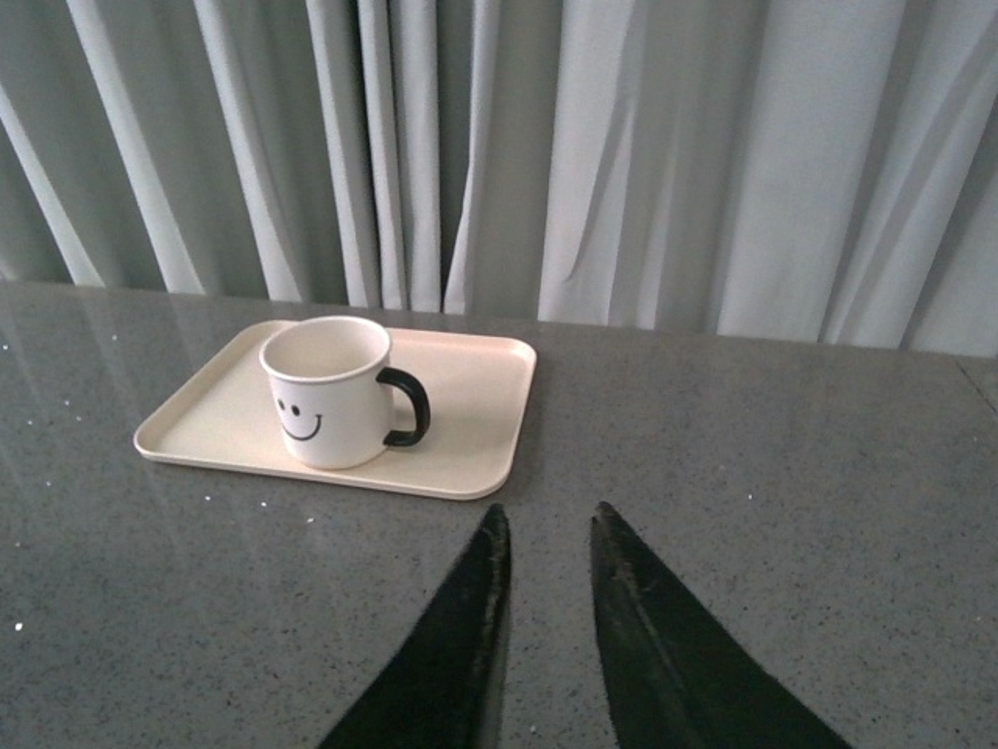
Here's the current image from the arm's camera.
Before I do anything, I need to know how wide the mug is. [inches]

Something like 3.6 inches.

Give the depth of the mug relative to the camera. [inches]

Estimated at 19.8 inches.

